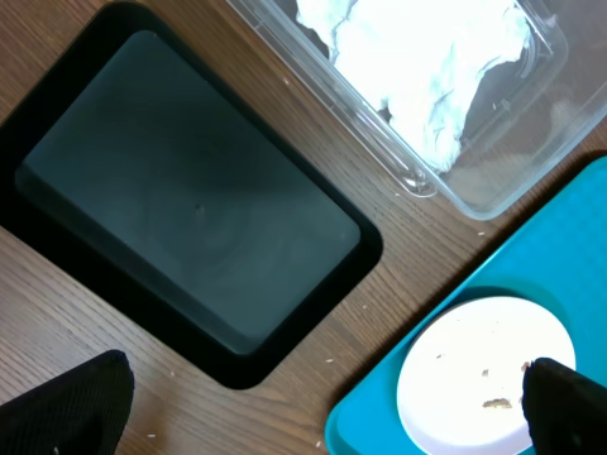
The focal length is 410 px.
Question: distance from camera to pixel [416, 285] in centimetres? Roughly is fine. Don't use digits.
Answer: thirty-eight centimetres

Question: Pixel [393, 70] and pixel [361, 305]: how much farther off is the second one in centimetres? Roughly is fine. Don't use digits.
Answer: six centimetres

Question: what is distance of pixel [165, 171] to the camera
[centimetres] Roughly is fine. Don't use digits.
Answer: thirty-four centimetres

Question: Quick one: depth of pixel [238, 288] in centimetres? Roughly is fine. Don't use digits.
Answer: thirty-seven centimetres

